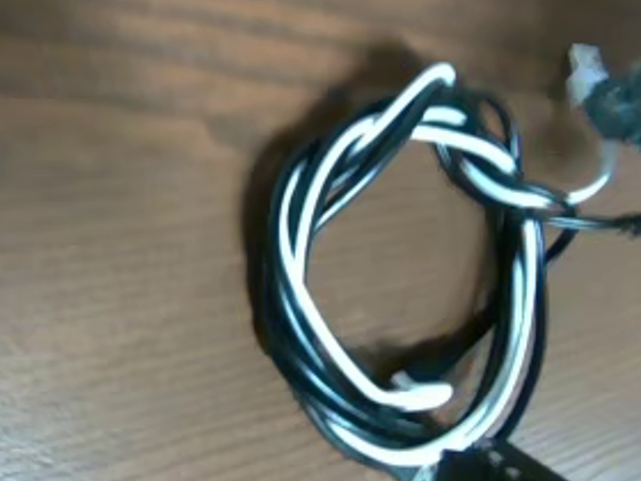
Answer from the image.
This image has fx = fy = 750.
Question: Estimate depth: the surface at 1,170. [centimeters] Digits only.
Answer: 17.0

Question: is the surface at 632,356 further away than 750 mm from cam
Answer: no

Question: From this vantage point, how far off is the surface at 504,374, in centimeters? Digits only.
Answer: 26.6

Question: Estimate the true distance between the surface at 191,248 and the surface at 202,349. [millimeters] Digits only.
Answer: 29

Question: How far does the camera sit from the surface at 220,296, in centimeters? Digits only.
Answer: 21.1

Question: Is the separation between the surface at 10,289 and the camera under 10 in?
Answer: yes

